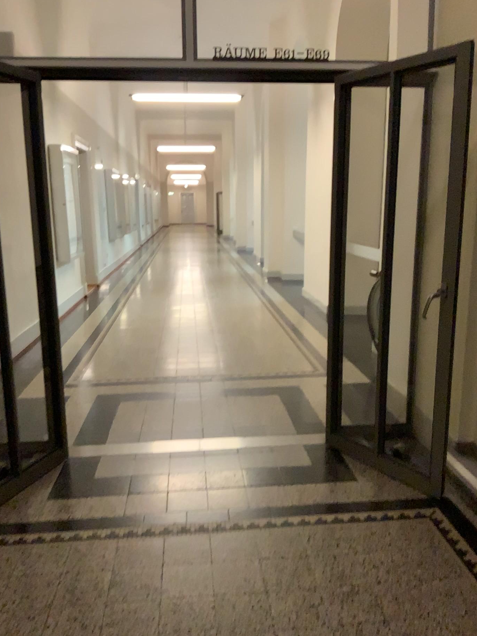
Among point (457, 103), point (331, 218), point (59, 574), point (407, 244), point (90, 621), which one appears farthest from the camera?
point (407, 244)

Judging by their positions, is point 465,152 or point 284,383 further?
point 284,383

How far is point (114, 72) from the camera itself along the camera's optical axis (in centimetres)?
299

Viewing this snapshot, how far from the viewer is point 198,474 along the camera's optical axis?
3.05 meters

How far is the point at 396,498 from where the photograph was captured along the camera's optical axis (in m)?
2.79

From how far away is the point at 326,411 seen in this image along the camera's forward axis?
3.36 metres

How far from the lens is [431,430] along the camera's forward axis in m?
2.88

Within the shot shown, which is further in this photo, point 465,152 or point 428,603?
point 465,152

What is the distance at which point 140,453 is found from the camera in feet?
10.9

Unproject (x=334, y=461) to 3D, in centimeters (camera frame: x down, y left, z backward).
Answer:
(81, -54, -316)

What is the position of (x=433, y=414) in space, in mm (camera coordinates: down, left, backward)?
(478, -965, -2762)

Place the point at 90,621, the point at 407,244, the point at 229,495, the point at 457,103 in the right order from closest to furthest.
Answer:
1. the point at 90,621
2. the point at 457,103
3. the point at 229,495
4. the point at 407,244

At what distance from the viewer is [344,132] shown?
3.01 m

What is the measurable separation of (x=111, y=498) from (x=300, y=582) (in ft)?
3.56

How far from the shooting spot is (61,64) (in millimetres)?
2944

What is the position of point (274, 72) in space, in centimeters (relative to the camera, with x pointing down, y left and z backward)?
(-133, -19, -302)

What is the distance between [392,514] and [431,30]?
102 inches

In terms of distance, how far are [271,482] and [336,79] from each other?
2.17 metres

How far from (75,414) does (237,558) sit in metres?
1.97

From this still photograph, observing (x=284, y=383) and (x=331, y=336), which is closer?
(x=331, y=336)

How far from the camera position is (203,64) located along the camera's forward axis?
2956 mm

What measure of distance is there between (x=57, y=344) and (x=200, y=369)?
1.97 metres

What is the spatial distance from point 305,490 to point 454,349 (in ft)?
3.37
